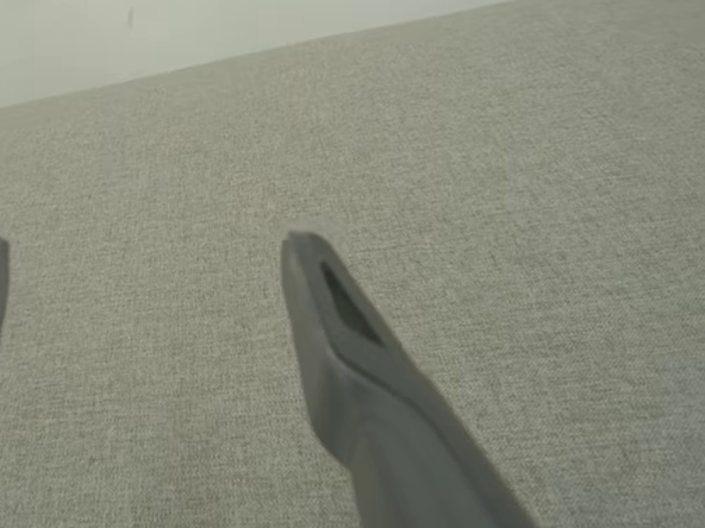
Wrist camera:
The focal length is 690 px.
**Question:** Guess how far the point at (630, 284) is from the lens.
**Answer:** 0.246 meters

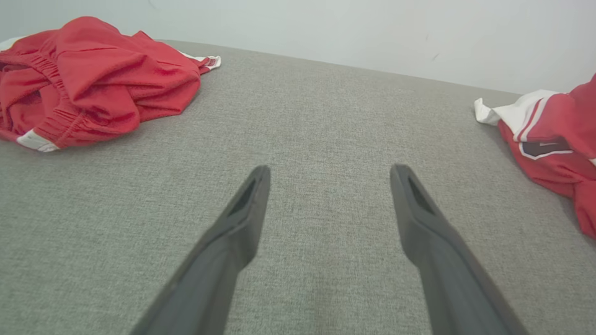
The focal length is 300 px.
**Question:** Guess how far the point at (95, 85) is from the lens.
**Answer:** 0.239 meters

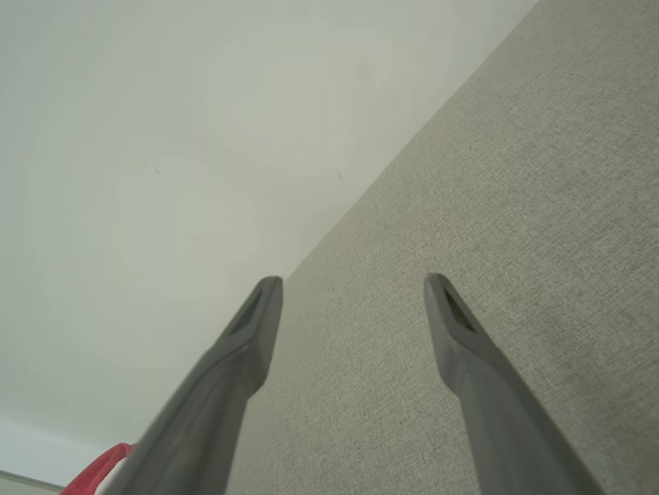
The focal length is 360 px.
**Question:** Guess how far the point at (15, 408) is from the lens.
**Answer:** 0.969 meters

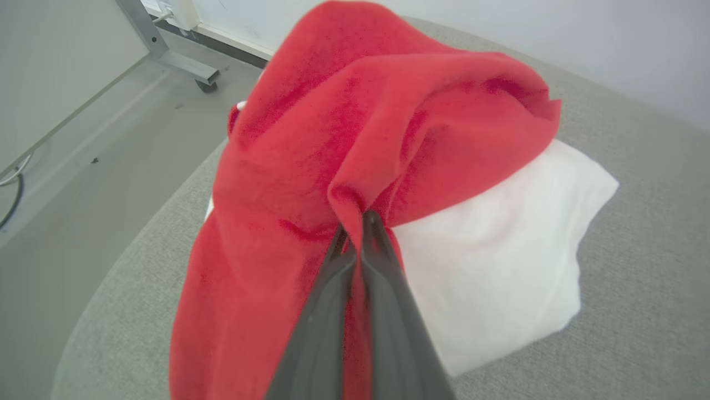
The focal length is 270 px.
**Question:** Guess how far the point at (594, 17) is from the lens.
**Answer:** 0.322 meters

